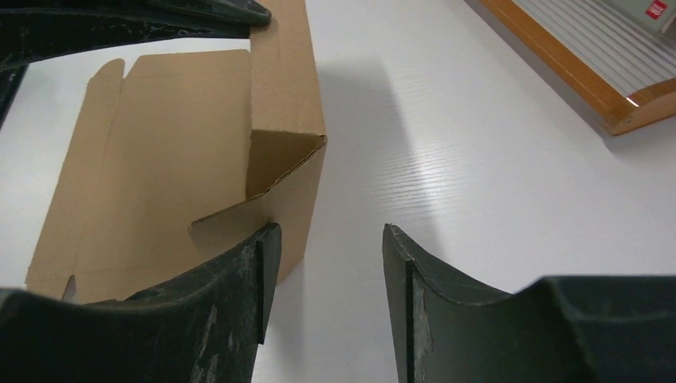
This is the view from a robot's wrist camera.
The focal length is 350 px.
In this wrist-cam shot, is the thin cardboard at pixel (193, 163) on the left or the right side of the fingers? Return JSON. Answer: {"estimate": "left"}
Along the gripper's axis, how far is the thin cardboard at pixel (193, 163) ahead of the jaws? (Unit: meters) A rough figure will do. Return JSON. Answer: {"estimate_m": 0.12}
